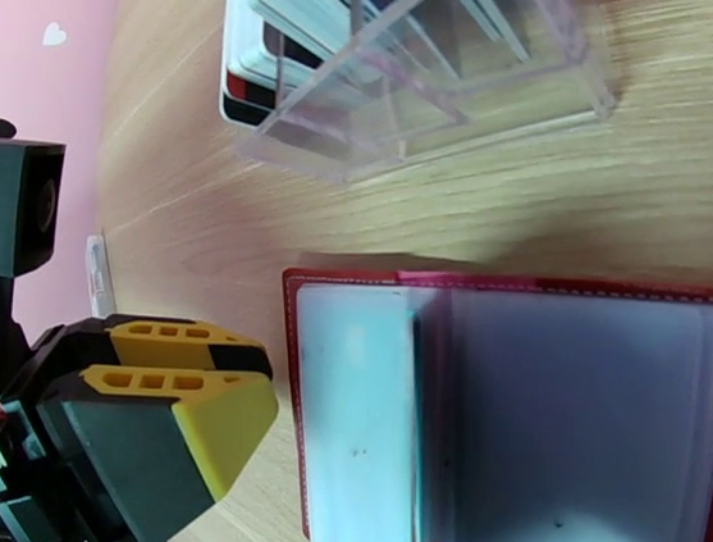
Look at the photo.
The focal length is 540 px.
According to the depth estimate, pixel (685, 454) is 8.0 cm from the camera.
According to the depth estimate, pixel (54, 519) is 13.4 cm from the camera.
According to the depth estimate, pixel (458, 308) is 12.3 cm from the camera.
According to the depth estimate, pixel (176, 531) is 15.0 cm from the camera.
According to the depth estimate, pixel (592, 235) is 10.4 cm from the camera.
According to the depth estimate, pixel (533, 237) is 11.6 cm from the camera.
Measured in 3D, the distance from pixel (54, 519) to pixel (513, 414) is 14.0 cm.
